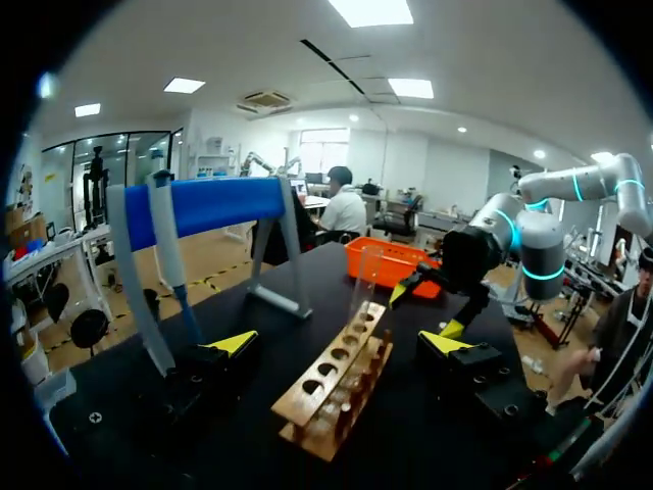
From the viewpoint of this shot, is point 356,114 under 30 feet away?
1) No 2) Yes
2
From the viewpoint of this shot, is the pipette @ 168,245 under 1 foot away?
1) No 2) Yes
2
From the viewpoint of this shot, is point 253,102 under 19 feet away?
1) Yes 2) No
1
